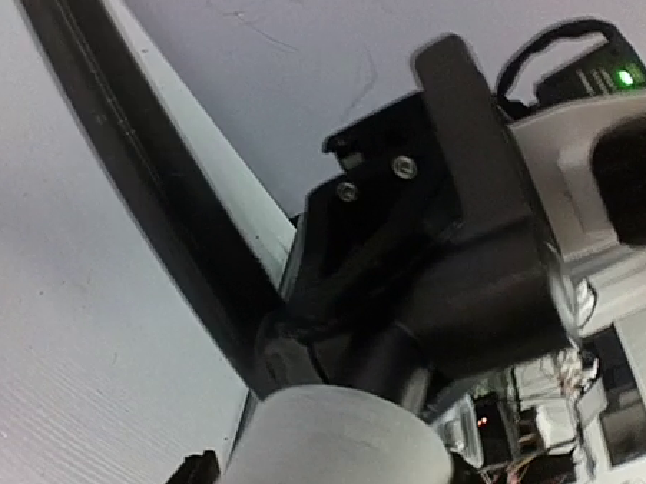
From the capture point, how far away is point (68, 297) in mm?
347

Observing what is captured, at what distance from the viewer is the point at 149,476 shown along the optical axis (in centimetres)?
34.2

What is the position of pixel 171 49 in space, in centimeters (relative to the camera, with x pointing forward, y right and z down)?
(61.3, -21.0, -26.3)

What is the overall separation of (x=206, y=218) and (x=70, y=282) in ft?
0.957

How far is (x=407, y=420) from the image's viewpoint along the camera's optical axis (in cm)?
7.6

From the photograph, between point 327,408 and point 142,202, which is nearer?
point 327,408

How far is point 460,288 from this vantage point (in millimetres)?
94

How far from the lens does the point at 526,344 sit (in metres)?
0.090

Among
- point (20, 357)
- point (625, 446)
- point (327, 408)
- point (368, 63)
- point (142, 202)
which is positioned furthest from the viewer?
point (625, 446)

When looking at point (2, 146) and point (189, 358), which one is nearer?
point (2, 146)

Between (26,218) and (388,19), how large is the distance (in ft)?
1.557

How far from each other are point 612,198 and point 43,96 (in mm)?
456

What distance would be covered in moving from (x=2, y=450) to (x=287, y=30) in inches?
22.00

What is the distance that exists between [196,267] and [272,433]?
0.058 metres

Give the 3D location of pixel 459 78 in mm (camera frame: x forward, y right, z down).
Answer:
(108, 32, -39)

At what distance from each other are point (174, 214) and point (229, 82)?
569 mm

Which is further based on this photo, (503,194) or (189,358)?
(189,358)

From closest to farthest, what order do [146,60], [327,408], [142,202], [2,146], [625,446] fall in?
[327,408] → [142,202] → [2,146] → [146,60] → [625,446]

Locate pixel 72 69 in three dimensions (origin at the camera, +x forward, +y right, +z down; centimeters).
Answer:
(10.5, -6.3, -4.2)

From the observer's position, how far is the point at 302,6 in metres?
0.573

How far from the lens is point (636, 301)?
521.6 cm

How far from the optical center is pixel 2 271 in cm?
30.3

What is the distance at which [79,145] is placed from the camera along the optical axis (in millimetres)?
415
